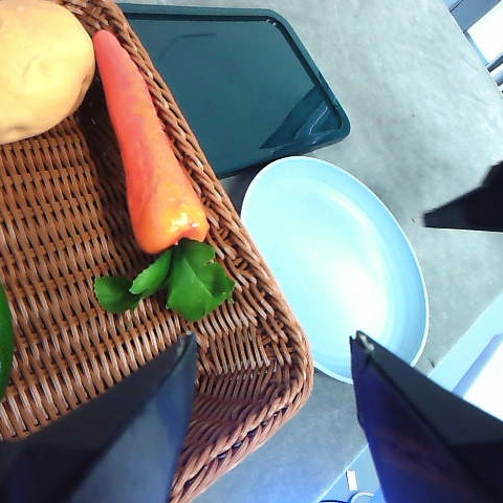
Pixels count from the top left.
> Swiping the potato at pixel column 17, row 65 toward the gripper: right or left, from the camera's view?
right
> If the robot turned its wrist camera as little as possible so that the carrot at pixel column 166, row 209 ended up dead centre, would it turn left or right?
left
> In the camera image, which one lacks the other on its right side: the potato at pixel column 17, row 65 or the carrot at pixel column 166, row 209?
the carrot
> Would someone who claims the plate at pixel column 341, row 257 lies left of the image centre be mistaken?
yes
